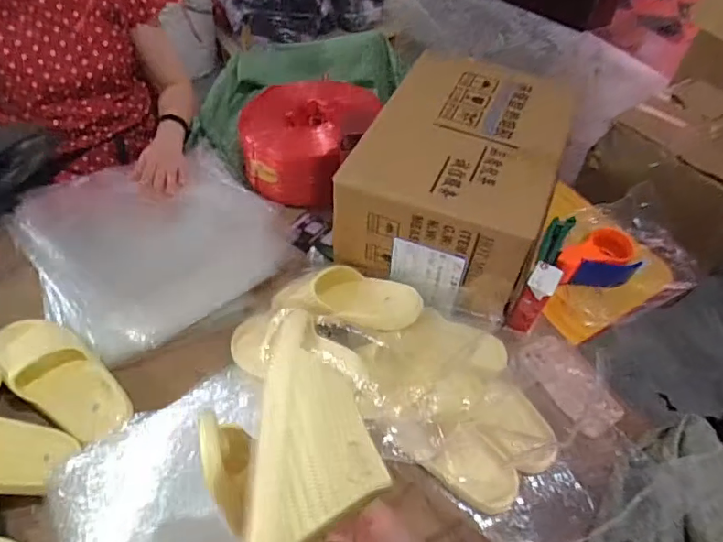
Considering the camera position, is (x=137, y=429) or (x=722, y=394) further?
(x=722, y=394)

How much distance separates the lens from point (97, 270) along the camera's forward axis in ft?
2.680

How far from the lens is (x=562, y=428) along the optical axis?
28.52 inches

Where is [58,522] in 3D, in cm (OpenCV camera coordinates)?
(-35.1, 29.1, 60.2)

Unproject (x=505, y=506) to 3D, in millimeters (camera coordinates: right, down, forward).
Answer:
(181, 296, 652)

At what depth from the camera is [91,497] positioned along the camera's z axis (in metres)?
0.610

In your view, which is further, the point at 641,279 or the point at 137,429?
the point at 641,279

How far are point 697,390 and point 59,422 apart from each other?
57.91 inches

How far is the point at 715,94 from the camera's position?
1541mm

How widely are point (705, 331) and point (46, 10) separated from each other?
1879 mm

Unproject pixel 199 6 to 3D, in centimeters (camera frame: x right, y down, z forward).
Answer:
(-64.1, -104.8, 206.4)

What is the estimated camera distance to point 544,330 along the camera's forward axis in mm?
821

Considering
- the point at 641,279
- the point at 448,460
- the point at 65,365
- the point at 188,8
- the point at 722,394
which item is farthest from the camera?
the point at 188,8

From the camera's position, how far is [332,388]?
1.023ft

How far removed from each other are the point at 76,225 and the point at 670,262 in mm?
1061

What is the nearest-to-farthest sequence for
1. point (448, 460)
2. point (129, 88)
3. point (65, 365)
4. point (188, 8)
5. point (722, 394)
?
1. point (448, 460)
2. point (65, 365)
3. point (129, 88)
4. point (722, 394)
5. point (188, 8)

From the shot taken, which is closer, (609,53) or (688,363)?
(688,363)

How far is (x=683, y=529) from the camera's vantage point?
0.612 m

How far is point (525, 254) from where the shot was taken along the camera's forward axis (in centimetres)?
66.0

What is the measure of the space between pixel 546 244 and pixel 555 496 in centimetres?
43.3

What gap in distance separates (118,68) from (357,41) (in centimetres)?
59.9

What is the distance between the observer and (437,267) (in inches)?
29.30

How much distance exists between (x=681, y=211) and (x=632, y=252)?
730mm
